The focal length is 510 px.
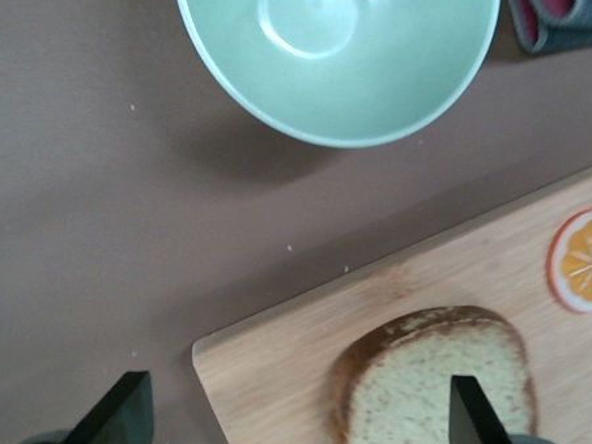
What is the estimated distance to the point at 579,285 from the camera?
265 mm

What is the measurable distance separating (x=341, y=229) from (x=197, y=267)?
0.070 meters

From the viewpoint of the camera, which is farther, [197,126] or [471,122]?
[471,122]

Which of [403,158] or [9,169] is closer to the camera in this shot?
[9,169]

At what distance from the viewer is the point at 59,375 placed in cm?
23.2

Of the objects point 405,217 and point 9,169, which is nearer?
point 9,169

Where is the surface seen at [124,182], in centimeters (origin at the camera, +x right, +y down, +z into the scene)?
(-7.3, -1.7, 22.3)

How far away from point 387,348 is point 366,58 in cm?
13.2

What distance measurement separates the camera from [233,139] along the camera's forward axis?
23.0cm

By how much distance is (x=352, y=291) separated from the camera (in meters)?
0.243

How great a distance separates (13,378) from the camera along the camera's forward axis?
0.228m

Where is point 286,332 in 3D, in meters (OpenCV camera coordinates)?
(-0.004, 0.051, 0.239)

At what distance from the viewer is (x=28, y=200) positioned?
8.53 inches

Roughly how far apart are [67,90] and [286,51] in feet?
0.300

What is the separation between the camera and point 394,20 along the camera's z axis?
0.701 ft

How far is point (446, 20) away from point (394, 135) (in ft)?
0.193

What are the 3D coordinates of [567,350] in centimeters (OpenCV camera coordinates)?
(15.4, 7.3, 27.6)

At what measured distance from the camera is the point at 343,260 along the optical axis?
25.2cm

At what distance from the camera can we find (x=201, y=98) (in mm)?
224

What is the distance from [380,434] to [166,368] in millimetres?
106

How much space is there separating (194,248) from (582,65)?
0.744ft
